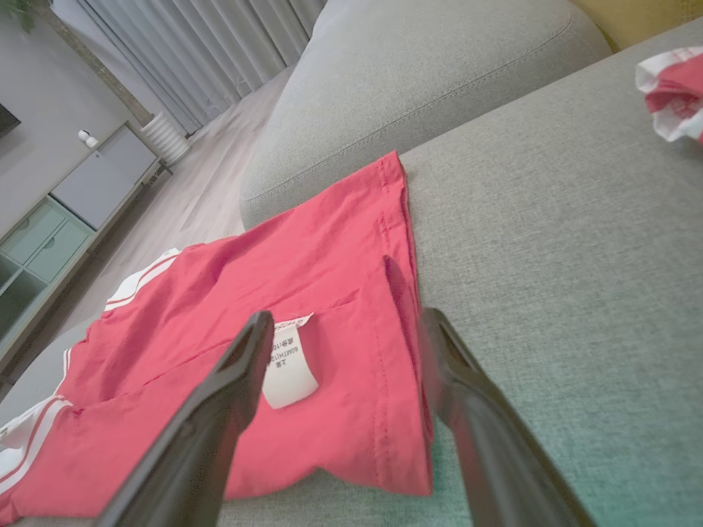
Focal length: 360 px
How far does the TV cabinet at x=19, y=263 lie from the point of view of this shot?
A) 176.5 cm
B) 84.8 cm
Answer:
A)
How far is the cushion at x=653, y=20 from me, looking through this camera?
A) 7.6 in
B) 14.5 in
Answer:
B)
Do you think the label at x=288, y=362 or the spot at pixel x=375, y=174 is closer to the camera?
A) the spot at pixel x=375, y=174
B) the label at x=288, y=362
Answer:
B)
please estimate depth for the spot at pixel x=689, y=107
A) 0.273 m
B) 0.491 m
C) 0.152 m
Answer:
C)
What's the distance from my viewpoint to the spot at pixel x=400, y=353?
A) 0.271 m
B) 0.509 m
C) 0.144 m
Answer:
C)
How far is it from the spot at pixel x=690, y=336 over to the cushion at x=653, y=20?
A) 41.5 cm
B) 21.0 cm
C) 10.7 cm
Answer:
A)
